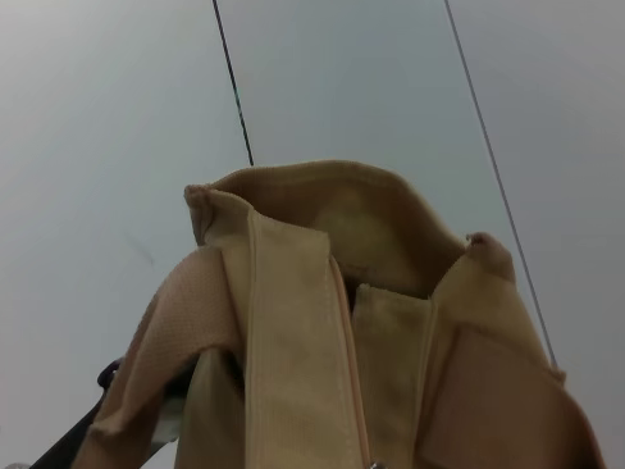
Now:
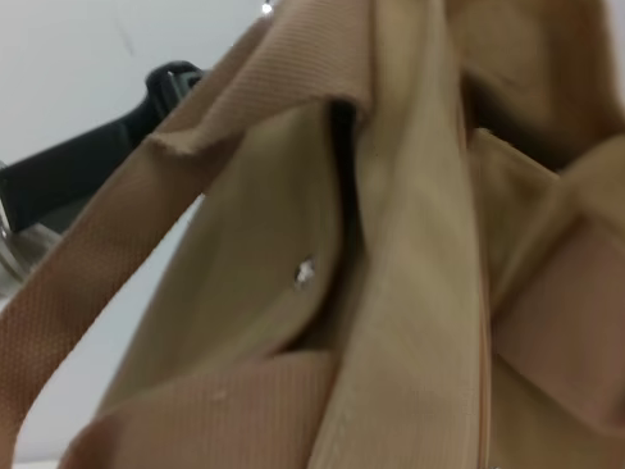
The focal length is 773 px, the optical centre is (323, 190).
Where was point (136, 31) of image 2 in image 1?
[151, 243]
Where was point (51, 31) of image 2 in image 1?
[80, 272]
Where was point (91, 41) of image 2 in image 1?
[116, 267]
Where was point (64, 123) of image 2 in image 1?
[113, 346]
